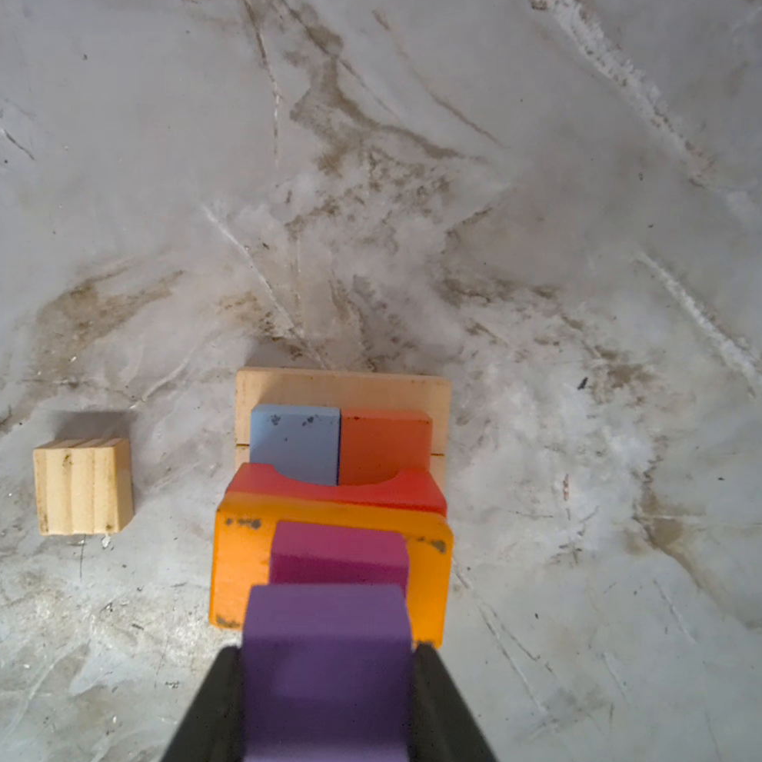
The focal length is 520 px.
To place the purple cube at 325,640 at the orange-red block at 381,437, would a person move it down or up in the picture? up
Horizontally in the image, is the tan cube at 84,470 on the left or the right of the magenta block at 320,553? left
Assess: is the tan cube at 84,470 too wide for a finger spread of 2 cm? Yes.
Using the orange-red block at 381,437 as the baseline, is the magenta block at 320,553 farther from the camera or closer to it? closer
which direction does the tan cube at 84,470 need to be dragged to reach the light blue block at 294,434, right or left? right
